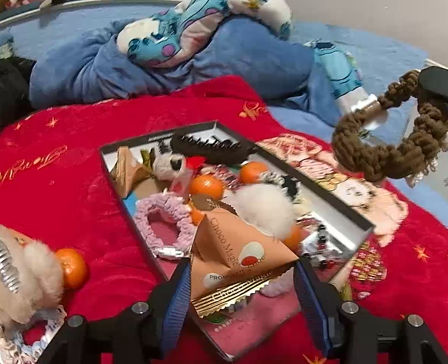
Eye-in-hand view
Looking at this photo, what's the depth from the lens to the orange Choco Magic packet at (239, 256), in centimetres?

Approximately 9.2 cm.

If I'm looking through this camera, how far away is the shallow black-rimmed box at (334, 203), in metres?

It's 0.258 m away.

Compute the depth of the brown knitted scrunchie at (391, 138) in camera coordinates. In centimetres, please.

The brown knitted scrunchie at (391, 138) sits about 65.5 cm away.

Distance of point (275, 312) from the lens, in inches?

Close to 6.5 in.

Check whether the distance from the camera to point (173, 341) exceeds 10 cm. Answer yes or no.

no

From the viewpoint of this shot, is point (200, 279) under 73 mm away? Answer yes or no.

no

